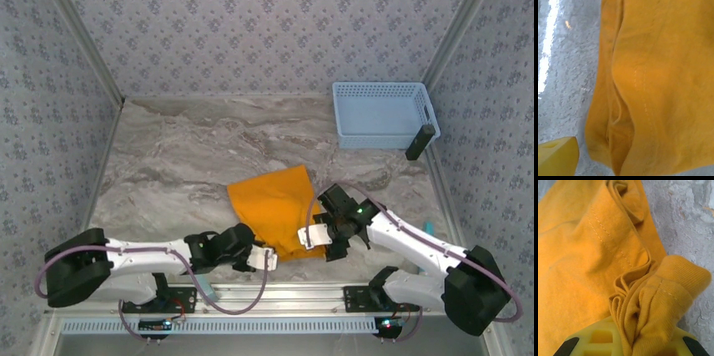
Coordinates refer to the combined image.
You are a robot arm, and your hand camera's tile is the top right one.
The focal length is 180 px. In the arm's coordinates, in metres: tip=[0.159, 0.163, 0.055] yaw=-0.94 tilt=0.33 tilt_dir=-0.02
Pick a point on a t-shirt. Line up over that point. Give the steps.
T-shirt: pixel (696, 58)
Going straight down, the gripper lands at: (641, 125)
Error right in the picture ≈ 0.044 m
Error up in the picture ≈ 0.040 m
Picture right, in the arm's axes = (cos(yaw), sin(yaw)) = (cos(-0.94), sin(-0.94)) = (0.590, -0.808)
Picture up, in the arm's axes = (-sin(yaw), cos(yaw)) = (0.808, 0.590)
Move = error right × picture right + error up × picture up = 0.044 × (0.590, -0.808) + 0.040 × (0.808, 0.590) = (0.058, -0.012) m
Goal = tip + move = (0.159, 0.163) + (0.058, -0.012) = (0.217, 0.151) m
Length of the move = √(0.058² + (-0.012)²) = 0.059 m
Already lined up (within 0.02 m)? 0.059 ≥ 0.02, so no
